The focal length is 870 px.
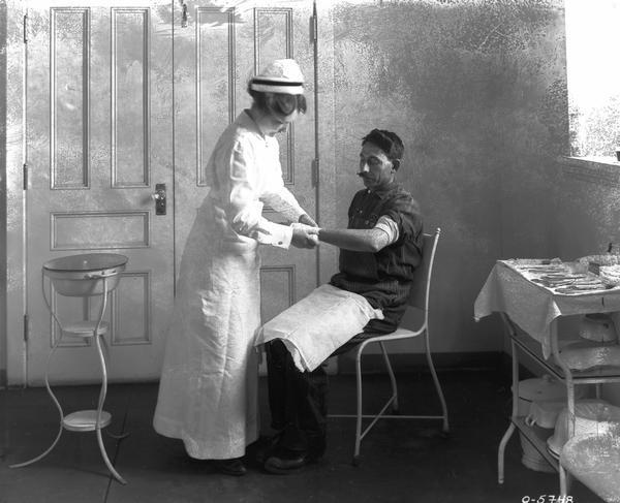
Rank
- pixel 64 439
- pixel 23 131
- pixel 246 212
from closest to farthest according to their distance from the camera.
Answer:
pixel 246 212 → pixel 64 439 → pixel 23 131

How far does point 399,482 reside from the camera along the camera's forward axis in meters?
3.37

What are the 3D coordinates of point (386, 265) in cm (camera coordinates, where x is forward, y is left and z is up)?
(368, -33, -6)

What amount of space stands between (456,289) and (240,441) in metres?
1.93

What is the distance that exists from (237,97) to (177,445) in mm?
1937

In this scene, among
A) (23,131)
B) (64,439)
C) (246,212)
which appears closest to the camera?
(246,212)

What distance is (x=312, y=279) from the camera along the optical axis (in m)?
4.85

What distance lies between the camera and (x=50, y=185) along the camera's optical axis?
184 inches

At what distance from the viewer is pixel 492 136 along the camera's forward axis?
15.9 feet

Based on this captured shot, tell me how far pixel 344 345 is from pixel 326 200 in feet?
4.51

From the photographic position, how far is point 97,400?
4480mm

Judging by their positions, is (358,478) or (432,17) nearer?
(358,478)

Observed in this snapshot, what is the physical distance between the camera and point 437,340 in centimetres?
499

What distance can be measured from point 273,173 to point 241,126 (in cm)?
27

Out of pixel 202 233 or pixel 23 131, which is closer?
pixel 202 233

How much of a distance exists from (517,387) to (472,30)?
2243 millimetres

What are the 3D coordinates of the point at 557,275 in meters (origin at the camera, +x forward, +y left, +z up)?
(3.18, -0.91, -0.09)

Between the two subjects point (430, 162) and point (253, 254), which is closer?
point (253, 254)

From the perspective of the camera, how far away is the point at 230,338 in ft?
11.3

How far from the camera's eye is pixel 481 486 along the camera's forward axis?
3.30m

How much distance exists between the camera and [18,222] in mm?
4645

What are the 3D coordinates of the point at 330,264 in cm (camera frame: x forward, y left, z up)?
(485, -11, -7)

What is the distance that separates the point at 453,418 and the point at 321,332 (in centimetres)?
104
